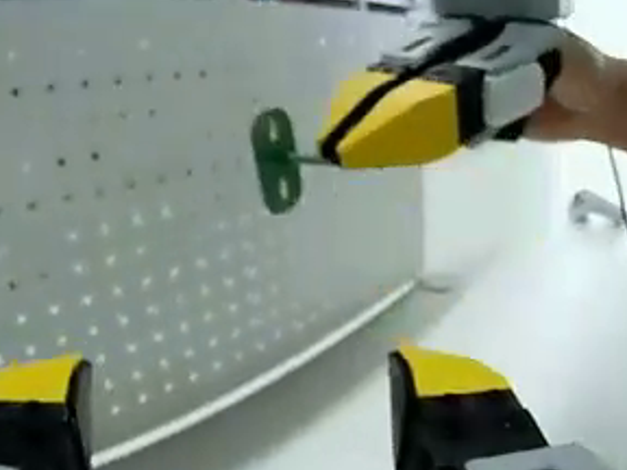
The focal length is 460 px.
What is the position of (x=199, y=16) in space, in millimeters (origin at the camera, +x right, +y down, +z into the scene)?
(-89, -174, 333)

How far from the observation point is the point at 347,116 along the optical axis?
0.527ft

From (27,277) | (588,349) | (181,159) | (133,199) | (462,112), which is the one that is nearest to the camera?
(462,112)

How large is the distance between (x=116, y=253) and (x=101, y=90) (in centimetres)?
12.0

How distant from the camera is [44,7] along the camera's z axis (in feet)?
0.788

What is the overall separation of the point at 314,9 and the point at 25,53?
0.964 feet

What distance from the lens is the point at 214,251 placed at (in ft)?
1.260

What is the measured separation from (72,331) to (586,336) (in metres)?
0.502

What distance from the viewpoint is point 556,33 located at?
0.181 m

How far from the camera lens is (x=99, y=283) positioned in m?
0.310

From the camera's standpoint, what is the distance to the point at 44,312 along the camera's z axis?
0.926 feet

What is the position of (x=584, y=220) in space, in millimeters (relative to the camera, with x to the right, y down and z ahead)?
(520, 0, 777)

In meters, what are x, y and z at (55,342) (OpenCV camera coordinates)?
(-0.179, 0.086, 0.291)

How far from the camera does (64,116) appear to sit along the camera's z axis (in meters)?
0.269

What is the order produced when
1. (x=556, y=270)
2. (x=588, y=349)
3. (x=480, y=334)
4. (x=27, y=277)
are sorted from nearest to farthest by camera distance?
(x=27, y=277) → (x=588, y=349) → (x=480, y=334) → (x=556, y=270)

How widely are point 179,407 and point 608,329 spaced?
18.01 inches

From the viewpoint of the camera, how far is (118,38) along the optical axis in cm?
28.6

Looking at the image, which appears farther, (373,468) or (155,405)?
(155,405)

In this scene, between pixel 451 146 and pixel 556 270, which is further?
pixel 556 270

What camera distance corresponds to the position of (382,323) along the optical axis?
562 millimetres

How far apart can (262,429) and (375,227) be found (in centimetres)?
27.4

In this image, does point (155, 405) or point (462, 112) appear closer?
point (462, 112)

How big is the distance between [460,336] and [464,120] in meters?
0.395
